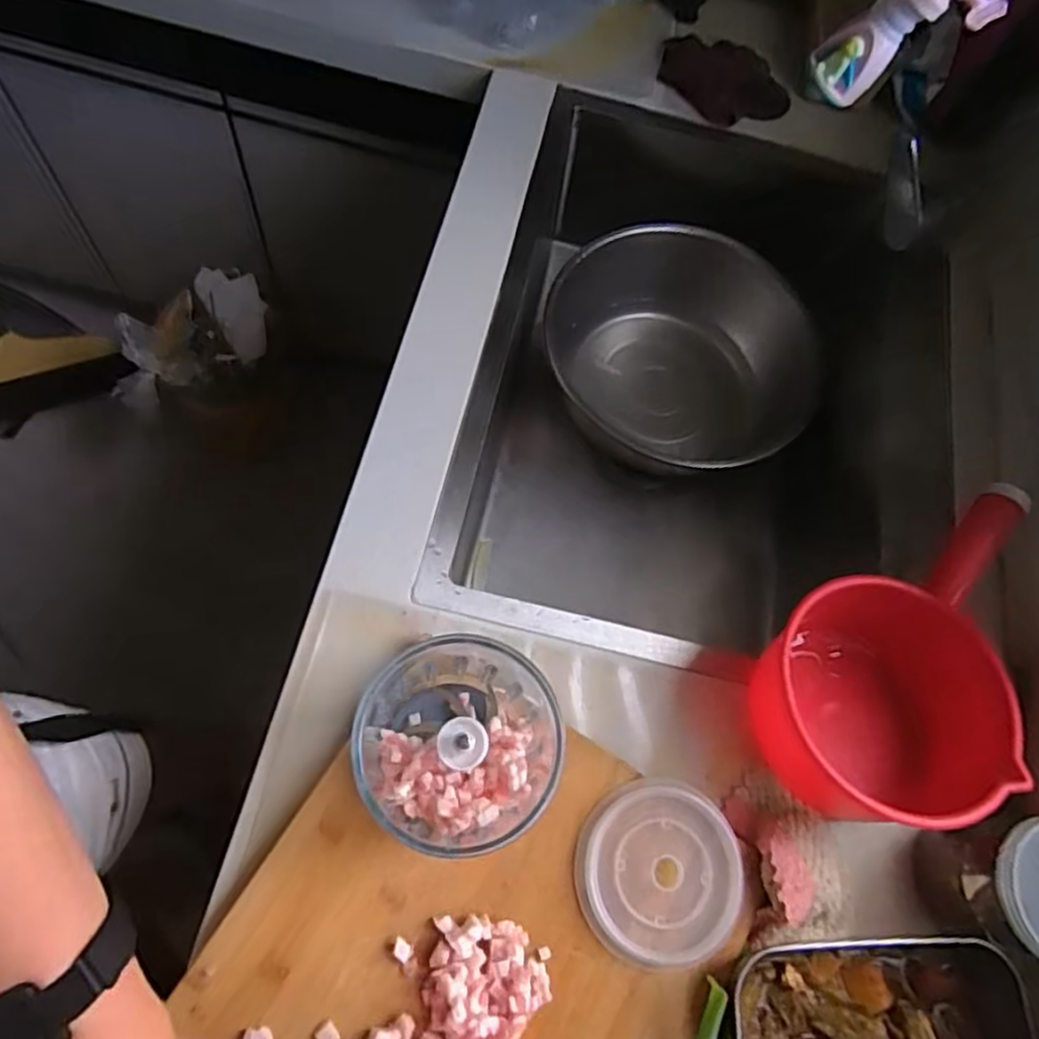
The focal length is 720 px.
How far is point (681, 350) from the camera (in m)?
0.783
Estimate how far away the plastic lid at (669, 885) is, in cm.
48.2
